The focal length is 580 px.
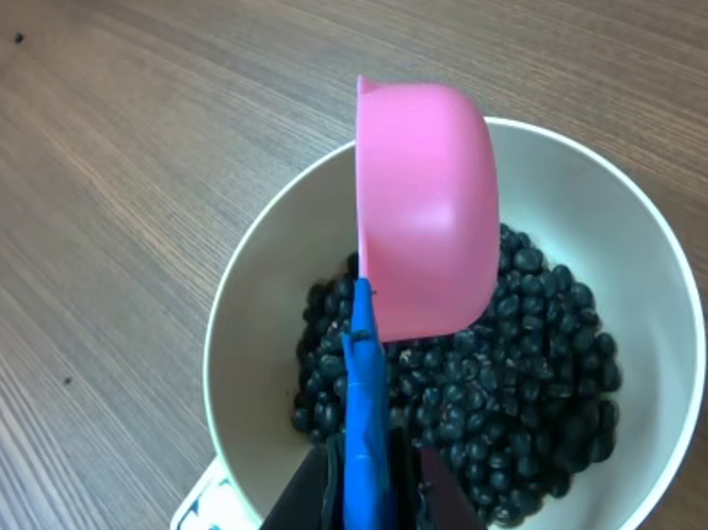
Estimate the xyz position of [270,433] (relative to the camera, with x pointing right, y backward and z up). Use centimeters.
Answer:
(-3.2, -22.6, -6.6)

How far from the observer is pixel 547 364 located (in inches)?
8.77

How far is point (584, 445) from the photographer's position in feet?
0.686

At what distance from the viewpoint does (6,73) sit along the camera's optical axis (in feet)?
1.751

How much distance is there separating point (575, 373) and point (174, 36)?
40.9 cm

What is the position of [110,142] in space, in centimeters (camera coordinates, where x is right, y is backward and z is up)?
(-18.5, -44.5, 9.3)

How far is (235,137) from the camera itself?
402 mm

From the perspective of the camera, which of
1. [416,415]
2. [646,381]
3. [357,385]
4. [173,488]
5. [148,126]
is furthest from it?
[148,126]

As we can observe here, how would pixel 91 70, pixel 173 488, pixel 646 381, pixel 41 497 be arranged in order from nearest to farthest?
pixel 646 381, pixel 173 488, pixel 41 497, pixel 91 70

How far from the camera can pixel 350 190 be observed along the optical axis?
24.6 cm

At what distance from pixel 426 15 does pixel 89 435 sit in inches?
13.46

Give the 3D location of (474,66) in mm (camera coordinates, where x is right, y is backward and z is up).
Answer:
(76, -355, 124)

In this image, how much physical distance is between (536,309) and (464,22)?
22.5cm

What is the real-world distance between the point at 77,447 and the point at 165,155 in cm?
20.3

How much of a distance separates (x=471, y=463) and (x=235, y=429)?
0.295 feet

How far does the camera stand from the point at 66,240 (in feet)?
1.374

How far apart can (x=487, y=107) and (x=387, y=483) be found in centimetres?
30.1

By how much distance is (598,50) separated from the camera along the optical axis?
32.8cm

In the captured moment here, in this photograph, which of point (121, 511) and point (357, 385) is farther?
point (121, 511)

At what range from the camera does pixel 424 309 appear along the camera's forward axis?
13.9cm

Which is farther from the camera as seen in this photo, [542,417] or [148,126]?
[148,126]

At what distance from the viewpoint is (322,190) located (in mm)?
240

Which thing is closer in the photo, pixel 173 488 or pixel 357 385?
pixel 357 385
